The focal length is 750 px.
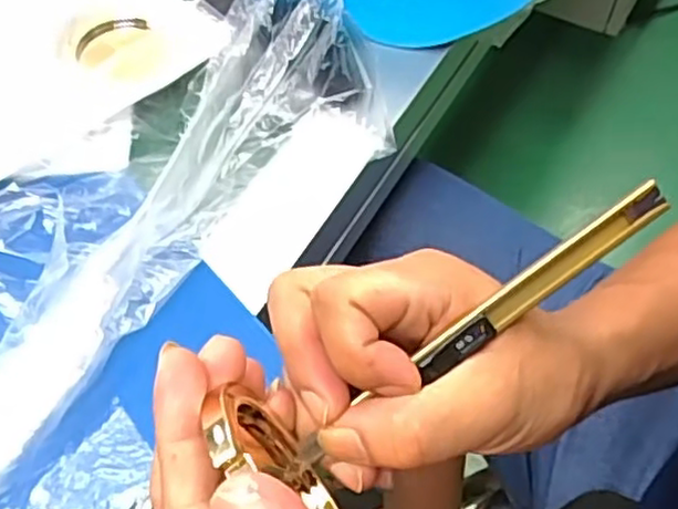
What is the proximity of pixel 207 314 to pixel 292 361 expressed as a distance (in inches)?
5.33

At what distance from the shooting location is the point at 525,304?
243 mm

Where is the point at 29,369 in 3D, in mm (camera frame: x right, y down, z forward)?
(-146, 54, 349)

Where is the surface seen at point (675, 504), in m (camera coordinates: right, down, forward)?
(0.149, 0.110, 0.337)

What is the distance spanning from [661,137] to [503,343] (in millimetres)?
1266

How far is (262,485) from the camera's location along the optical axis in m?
0.173

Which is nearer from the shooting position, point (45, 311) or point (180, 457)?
point (180, 457)

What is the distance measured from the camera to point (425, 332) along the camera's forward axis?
0.806 feet

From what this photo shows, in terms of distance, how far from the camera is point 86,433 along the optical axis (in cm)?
33.6

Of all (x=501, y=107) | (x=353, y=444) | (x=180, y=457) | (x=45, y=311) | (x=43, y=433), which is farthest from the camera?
(x=501, y=107)

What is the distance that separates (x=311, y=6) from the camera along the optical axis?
14.82 inches

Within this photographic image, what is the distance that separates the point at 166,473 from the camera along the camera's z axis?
0.199 metres

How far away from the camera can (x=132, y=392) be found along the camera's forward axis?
0.345m

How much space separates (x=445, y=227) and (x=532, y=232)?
65 mm

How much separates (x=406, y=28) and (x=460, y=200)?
0.468 ft

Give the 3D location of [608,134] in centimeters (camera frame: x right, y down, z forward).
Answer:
(48.7, -21.7, 137.1)

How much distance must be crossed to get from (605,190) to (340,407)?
3.952ft

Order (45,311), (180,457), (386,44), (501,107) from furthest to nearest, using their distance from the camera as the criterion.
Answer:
1. (501,107)
2. (386,44)
3. (45,311)
4. (180,457)

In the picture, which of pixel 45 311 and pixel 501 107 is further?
pixel 501 107

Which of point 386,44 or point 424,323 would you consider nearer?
point 424,323

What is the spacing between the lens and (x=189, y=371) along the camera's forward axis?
20.7cm

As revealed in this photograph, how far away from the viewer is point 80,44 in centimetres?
46.2
